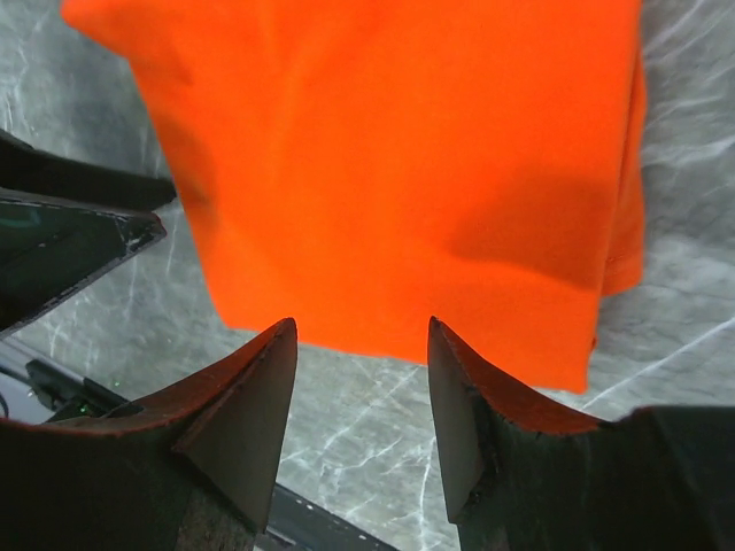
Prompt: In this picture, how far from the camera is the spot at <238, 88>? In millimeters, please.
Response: Approx. 204 mm.

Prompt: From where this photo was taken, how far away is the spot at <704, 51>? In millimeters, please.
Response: Approx. 151 mm.

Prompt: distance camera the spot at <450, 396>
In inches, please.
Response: Approx. 3.9 in.

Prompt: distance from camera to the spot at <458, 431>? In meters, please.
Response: Approx. 0.089 m.

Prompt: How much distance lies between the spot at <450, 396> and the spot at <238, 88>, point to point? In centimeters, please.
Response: Approx. 17.3 cm.

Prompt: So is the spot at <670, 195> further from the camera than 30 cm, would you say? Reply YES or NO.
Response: NO.

